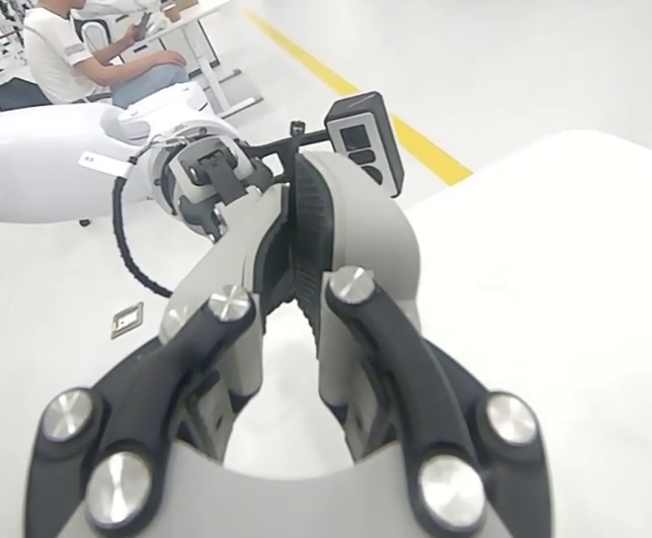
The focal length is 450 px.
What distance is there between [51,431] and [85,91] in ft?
7.827

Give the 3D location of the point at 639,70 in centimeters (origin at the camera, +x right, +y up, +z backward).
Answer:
(124.5, 80.3, -172.0)

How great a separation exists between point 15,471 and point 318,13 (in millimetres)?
3735

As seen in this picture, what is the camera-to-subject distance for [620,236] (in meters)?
0.459

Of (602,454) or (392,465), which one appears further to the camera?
(602,454)

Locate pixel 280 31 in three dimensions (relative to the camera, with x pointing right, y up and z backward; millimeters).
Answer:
(-410, 2123, -3542)

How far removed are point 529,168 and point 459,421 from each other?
562mm

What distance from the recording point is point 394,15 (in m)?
2.999

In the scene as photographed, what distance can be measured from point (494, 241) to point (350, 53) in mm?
2688

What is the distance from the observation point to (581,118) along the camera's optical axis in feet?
5.425

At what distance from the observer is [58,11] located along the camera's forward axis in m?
1.941

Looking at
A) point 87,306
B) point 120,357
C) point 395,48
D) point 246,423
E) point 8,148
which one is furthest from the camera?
point 395,48

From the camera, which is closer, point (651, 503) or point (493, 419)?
point (493, 419)

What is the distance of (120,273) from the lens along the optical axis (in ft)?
6.432

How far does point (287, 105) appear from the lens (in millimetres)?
2506

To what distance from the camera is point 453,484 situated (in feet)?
0.215

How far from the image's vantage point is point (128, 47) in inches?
84.11

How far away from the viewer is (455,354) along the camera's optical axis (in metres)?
0.431

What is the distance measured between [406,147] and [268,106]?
3.662 ft

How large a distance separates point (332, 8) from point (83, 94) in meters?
2.539

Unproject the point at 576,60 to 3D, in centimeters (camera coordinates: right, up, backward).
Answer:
(111.9, 94.5, -190.1)

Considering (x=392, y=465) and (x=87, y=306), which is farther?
(x=87, y=306)

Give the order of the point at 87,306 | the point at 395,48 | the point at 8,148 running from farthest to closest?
the point at 395,48 → the point at 87,306 → the point at 8,148
